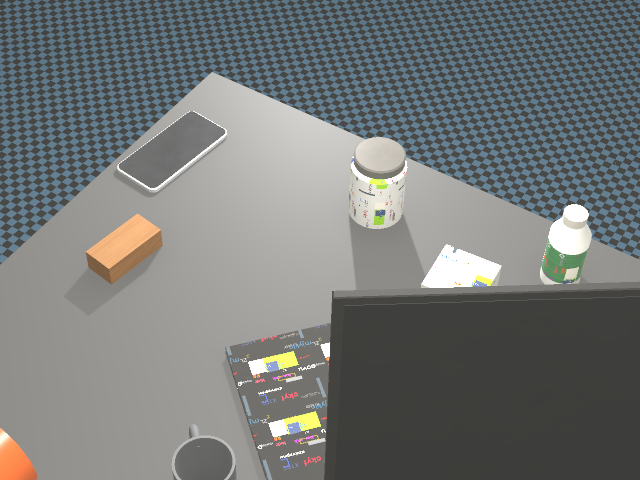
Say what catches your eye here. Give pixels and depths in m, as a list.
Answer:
- bottle (566,247): 1.459 m
- mug (203,458): 1.277 m

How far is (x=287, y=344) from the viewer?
1.440 m

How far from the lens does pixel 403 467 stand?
1078 millimetres

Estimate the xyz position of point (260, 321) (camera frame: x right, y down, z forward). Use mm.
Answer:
(-74, 102, 1475)

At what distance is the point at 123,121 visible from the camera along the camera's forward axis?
2.816 metres

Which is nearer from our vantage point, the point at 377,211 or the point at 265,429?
the point at 265,429

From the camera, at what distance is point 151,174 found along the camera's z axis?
163.5cm

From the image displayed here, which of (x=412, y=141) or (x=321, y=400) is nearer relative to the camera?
(x=321, y=400)

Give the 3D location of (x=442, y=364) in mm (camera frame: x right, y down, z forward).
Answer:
(100, 101, 964)

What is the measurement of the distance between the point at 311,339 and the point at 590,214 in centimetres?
135.5

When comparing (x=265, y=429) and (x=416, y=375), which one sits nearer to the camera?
(x=416, y=375)

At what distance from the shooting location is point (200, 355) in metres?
1.438

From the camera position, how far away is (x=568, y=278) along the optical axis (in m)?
1.500

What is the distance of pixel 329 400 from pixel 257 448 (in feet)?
1.212

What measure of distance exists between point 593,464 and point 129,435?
542mm

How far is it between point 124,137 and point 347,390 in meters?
1.895

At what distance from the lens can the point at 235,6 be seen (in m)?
3.129

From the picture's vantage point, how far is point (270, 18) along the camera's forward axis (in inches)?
121.95
